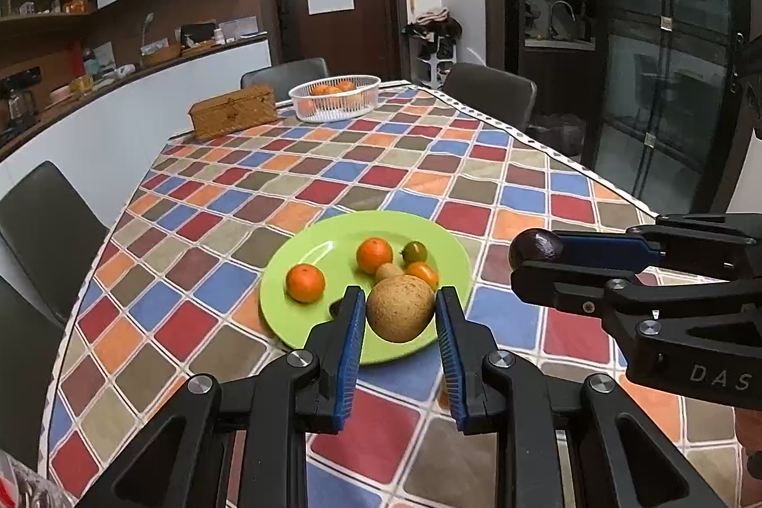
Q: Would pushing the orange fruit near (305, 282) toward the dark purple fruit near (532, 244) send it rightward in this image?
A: Yes
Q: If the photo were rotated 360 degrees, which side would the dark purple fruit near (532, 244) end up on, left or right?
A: Right
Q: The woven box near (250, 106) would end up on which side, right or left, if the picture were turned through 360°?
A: Left
